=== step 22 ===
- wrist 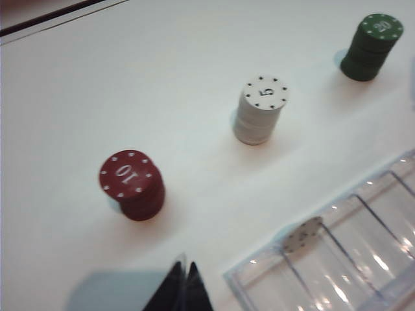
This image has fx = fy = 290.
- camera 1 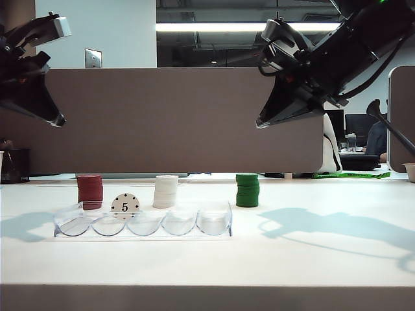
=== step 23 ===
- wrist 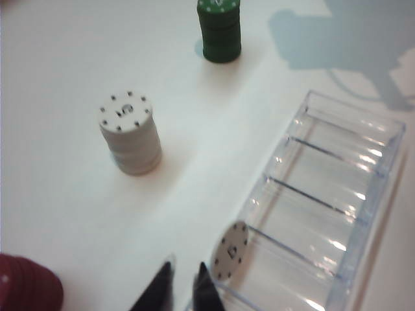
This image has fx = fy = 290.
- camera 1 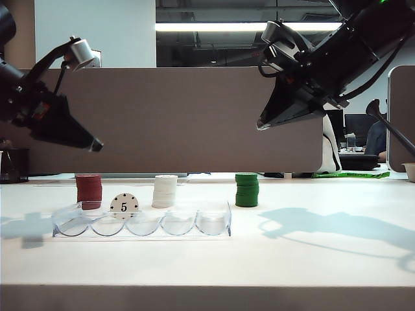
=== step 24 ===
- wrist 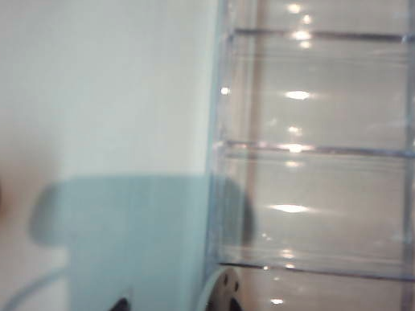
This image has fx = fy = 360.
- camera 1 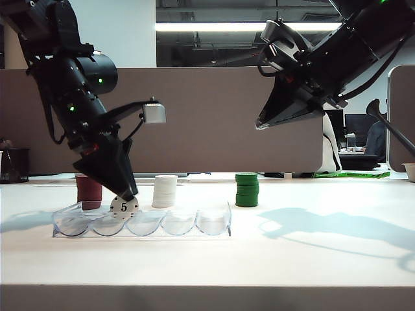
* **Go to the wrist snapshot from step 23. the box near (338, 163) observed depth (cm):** 23.1
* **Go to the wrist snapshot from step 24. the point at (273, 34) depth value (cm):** 14.4
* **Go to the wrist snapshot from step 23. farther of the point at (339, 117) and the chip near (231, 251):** point at (339, 117)
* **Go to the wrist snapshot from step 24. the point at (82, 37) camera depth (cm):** 15.0
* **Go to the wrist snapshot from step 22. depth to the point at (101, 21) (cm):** 37.1
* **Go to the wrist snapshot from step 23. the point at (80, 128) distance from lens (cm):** 27.0
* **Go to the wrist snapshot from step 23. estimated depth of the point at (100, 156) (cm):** 25.2
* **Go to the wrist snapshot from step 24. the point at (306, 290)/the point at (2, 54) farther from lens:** point at (2, 54)
